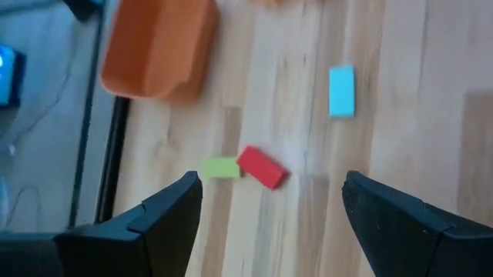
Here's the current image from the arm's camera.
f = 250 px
> In the image, which direction should the light blue block at pixel (x=341, y=74) be nudged to increase its distance from the green block at pixel (x=221, y=168), right or left?
right
> After applying np.flipud to the image, which would appear higher, the green block at pixel (x=221, y=168) or the light blue block at pixel (x=341, y=74)?
the green block
> If you cropped rows off the top of the photo one at a time, which of the light blue block at pixel (x=341, y=74) or the green block at pixel (x=221, y=168) would disappear first?
the light blue block
> If someone wants to set a spoon beside the light blue block at pixel (x=341, y=74) on the side opposite the gripper, which side, right or left, in the camera's view should they use?
right
